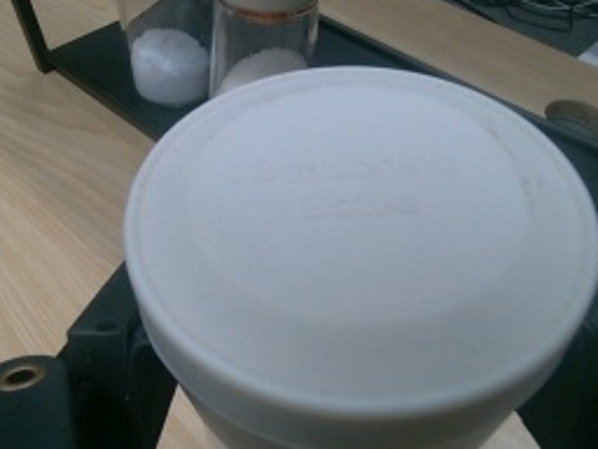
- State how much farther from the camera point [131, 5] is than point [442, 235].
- about 23.2 centimeters
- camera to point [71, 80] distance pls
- about 36.6 centimeters
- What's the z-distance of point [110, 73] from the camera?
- about 36.0 centimeters
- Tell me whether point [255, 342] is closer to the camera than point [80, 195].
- yes
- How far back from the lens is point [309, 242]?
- about 6.1 centimeters
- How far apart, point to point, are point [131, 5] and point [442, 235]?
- about 28.8 centimeters
